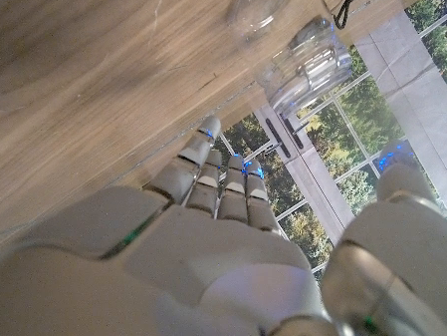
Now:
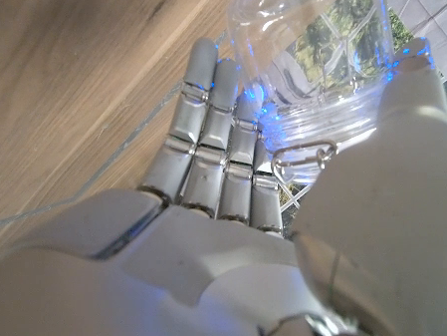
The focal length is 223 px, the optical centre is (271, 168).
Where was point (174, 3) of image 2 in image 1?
[219, 80]
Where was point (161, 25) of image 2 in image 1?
[204, 92]
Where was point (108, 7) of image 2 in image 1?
[176, 87]
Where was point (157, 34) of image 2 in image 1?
[199, 97]
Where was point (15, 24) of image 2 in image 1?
[118, 103]
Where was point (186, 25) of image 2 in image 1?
[220, 90]
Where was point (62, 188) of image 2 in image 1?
[72, 199]
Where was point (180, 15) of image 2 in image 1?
[219, 85]
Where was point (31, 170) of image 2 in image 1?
[61, 188]
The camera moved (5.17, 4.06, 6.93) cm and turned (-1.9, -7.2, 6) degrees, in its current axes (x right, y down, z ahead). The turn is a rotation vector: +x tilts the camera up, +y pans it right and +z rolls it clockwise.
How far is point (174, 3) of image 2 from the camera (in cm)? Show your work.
Same point in image 1: (219, 80)
Lens distortion: small, but non-square pixels can throw off triangulation
Depth by eye ~ 21.5 cm
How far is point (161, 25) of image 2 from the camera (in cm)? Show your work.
Same point in image 1: (204, 92)
Lens distortion: small, but non-square pixels can throw off triangulation
Depth by eye ~ 22.6 cm
